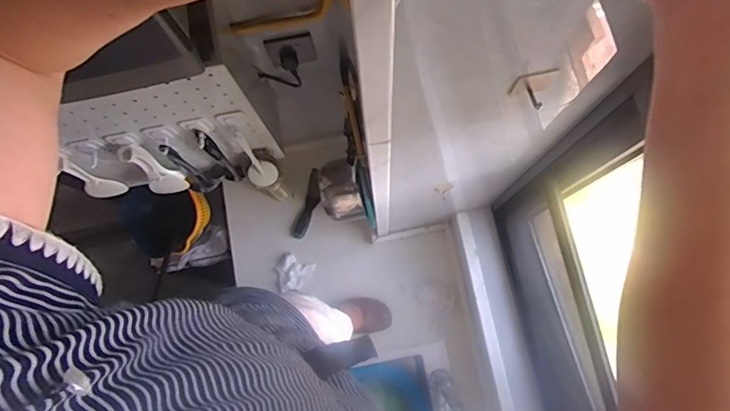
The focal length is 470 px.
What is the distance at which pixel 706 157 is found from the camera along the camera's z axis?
0.560 feet

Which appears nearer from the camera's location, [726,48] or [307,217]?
[726,48]

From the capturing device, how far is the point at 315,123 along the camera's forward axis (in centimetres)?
119.2

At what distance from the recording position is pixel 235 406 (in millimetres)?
252

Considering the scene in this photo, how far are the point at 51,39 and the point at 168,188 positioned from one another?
0.745m

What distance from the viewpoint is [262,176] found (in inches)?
36.78

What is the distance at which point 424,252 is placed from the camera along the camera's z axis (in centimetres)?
131.4

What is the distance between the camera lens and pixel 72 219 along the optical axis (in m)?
1.316

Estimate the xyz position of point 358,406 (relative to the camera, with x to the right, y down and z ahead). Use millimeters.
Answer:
(-7, 193, 457)

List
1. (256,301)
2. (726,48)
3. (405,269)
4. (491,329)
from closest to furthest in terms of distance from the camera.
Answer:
(726,48), (256,301), (491,329), (405,269)

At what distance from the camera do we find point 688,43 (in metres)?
0.170

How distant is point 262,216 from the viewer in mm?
1369

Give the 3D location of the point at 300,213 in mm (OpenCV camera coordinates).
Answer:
(-184, 24, 1346)

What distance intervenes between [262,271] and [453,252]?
1.746ft

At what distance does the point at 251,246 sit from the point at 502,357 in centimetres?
73.5

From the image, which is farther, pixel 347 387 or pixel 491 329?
pixel 491 329

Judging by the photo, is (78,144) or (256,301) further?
(78,144)

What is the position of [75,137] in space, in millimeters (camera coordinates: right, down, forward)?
(-453, -106, 749)

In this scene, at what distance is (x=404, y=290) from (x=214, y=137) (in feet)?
2.329

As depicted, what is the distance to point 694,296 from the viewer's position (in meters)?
0.180

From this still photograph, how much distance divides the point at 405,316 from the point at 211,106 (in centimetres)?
82.4

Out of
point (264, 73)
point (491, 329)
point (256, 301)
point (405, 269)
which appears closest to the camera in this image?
point (256, 301)

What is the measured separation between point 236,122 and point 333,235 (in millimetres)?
607
